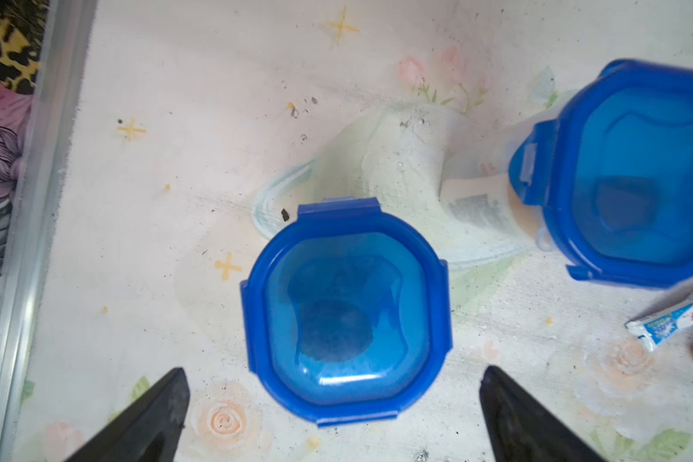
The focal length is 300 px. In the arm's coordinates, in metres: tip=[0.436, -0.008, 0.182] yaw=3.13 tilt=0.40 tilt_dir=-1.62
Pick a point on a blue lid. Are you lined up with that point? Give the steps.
Blue lid: pixel (345, 295)
Going straight down, the gripper lands at: (337, 345)
Offset right in the picture ≈ 0.003 m
Offset up in the picture ≈ 0.019 m
Picture right, in the arm's axes = (cos(yaw), sin(yaw)) = (cos(3.13), sin(3.13)) = (-1.000, 0.012)
Picture up, in the arm's axes = (-sin(yaw), cos(yaw)) = (-0.012, -1.000)
Move = offset right · picture right + offset up · picture up = 0.003 · (-1.000, 0.012) + 0.019 · (-0.012, -1.000) = (-0.003, -0.019) m
Target = tip + move = (0.436, -0.008) + (-0.003, -0.019) = (0.433, -0.027) m
Distance to move = √((-0.003)² + (-0.019)²) = 0.019 m
Lined up (within 0.02 m)? 0.019 < 0.02, so yes
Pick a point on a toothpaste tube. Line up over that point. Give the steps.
Toothpaste tube: pixel (669, 319)
Going straight down, the gripper lands at: (337, 345)
Offset right in the picture ≈ 0.301 m
Offset up in the picture ≈ -0.049 m (measured in the arm's xy plane; from this camera angle, the point appears above the landing spot)
Picture right, in the arm's axes = (cos(yaw), sin(yaw)) = (cos(3.13), sin(3.13)) = (-1.000, 0.012)
Picture up, in the arm's axes = (-sin(yaw), cos(yaw)) = (-0.012, -1.000)
Move = offset right · picture right + offset up · picture up = 0.301 · (-1.000, 0.012) + (-0.049) · (-0.012, -1.000) = (-0.300, 0.053) m
Target = tip + move = (0.436, -0.008) + (-0.300, 0.053) = (0.136, 0.045) m
Distance to move = √((-0.300)² + 0.053²) = 0.305 m
Lined up before moving (within 0.02 m)? 0.305 ≥ 0.02, so no
